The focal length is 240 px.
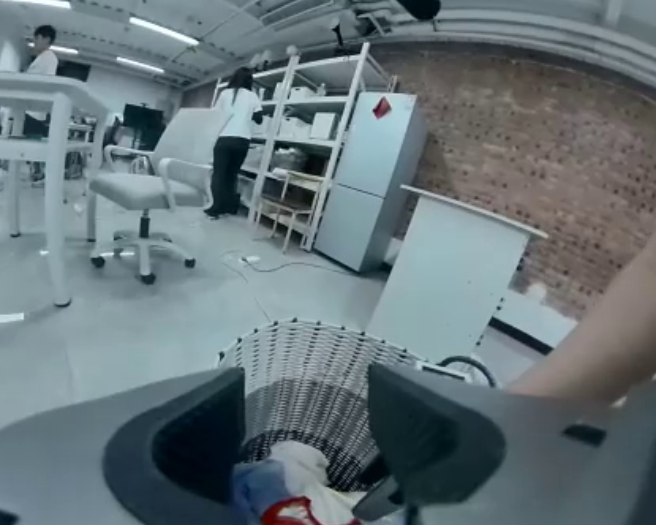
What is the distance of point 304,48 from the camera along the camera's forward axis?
8.892 feet

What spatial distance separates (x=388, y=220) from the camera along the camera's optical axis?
6.803 ft

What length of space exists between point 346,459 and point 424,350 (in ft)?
2.210

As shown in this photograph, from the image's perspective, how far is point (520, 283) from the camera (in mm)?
1743

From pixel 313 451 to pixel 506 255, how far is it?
879 millimetres

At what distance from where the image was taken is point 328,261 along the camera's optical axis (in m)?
2.159

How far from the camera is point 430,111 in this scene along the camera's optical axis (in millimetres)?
2041

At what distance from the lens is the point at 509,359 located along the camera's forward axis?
1.450 meters

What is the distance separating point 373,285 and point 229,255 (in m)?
1.158

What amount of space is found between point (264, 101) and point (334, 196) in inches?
65.55

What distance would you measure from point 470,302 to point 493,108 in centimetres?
197.8

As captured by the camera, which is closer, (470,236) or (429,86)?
(470,236)

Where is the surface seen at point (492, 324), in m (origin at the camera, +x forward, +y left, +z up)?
(1.879, -1.452, -0.560)

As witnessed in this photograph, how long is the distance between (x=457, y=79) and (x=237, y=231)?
2.639m

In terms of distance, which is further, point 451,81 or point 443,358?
point 451,81

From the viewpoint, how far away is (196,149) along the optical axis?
1034 millimetres

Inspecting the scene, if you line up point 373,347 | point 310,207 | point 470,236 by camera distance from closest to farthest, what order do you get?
point 373,347
point 470,236
point 310,207

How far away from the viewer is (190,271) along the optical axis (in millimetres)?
1196

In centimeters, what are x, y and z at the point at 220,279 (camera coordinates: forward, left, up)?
(124.6, 59.7, -9.8)

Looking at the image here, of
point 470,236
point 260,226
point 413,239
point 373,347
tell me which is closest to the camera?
point 373,347

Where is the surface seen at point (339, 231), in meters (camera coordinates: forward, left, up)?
(2.077, -0.099, 0.270)

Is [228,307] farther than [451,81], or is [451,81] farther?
[451,81]

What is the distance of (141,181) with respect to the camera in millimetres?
923
